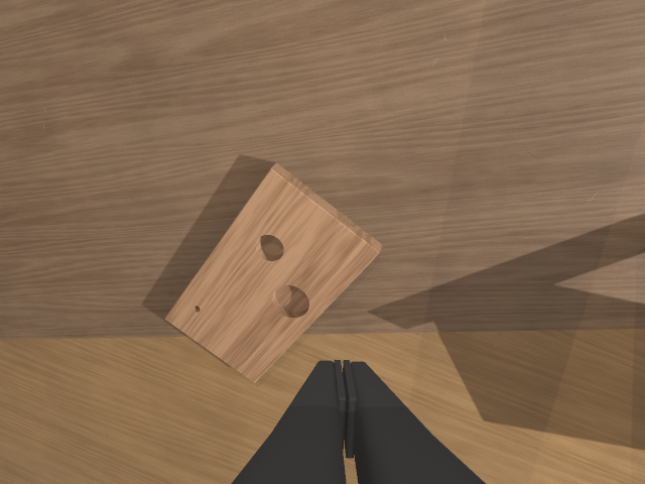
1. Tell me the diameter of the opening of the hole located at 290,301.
about 2.2 cm
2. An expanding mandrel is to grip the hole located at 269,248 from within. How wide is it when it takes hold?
about 1.6 cm
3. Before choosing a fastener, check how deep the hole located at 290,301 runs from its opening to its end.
about 0.6 cm
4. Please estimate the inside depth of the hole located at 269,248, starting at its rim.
about 0.7 cm
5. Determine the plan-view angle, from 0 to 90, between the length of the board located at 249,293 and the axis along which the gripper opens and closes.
about 57 degrees
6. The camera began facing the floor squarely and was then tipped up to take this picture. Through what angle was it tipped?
about 29 degrees
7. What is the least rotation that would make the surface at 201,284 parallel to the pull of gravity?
about 90 degrees
